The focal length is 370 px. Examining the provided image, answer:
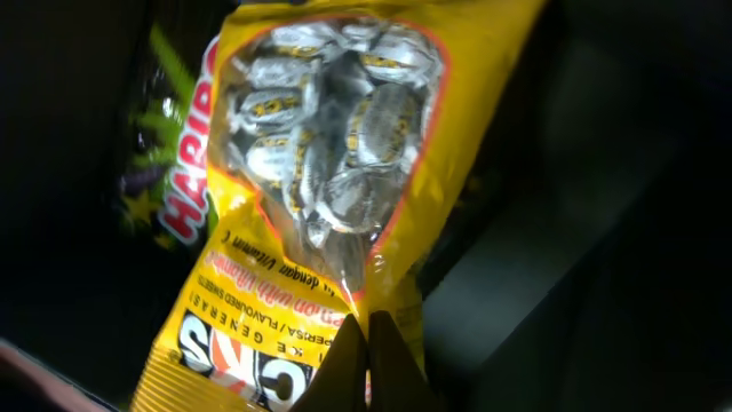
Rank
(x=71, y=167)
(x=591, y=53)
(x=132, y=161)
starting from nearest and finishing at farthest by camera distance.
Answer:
1. (x=591, y=53)
2. (x=71, y=167)
3. (x=132, y=161)

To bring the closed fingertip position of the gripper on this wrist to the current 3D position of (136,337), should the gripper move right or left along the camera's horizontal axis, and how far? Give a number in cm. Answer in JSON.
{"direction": "left", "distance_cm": 9.2}

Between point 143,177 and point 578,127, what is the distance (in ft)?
0.604

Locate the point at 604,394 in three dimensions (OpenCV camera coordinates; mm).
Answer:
(69, 54, 104)

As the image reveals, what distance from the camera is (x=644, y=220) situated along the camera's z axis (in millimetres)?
127

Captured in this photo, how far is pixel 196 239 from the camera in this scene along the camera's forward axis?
181mm

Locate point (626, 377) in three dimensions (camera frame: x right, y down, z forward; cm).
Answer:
(7.3, 4.8, 10.1)

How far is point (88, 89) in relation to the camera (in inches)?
5.22

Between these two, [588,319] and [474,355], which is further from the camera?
[474,355]

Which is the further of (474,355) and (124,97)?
(474,355)

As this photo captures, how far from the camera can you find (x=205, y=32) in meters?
0.151

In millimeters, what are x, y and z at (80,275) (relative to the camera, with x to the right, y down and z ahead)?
(-123, 31, 160)

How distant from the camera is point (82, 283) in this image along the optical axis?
0.158m

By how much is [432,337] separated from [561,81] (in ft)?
0.391

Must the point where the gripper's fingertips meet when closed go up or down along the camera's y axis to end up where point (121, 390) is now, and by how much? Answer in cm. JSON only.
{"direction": "down", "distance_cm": 3.2}

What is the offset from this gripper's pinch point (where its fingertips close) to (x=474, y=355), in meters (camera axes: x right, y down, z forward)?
(0.052, 0.035, 0.076)

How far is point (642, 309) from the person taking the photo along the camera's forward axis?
0.108 meters

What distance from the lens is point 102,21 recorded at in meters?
0.123

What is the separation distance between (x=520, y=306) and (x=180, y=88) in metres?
0.173

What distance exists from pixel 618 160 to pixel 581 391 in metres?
0.078

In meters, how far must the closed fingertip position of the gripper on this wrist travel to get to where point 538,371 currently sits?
0.081

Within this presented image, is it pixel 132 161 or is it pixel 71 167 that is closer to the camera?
pixel 71 167

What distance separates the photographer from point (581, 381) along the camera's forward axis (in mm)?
115

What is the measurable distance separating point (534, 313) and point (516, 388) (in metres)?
0.031

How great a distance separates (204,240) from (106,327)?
0.170ft

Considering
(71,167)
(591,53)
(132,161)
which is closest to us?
(591,53)

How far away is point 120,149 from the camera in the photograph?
0.162 m
